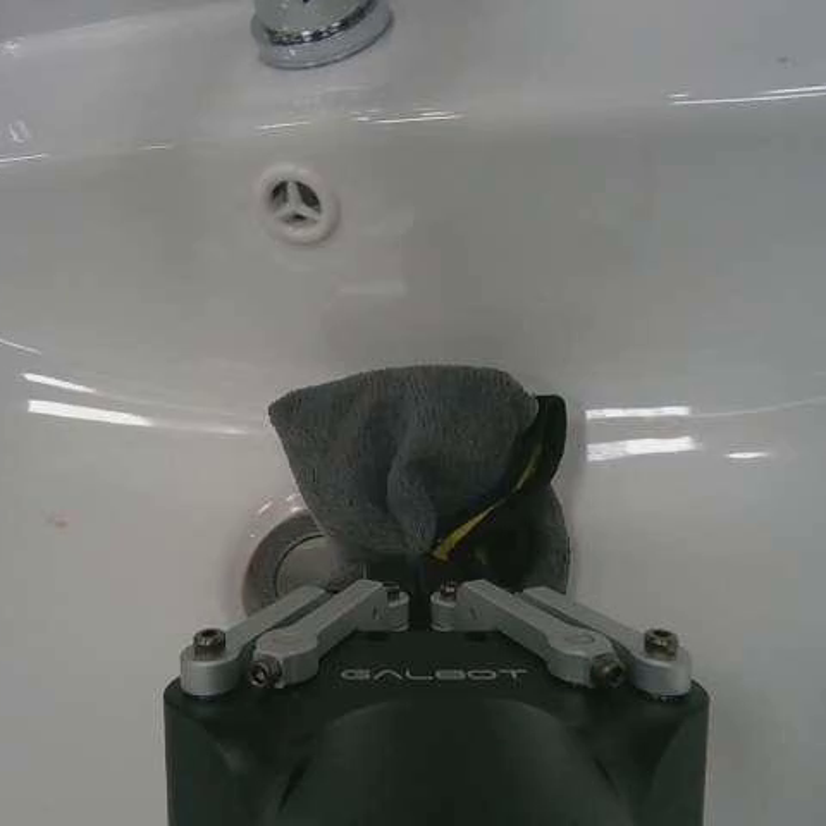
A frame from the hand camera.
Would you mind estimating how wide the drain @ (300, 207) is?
~27 millimeters
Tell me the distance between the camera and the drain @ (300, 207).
~232 millimeters
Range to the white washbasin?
~200 millimeters
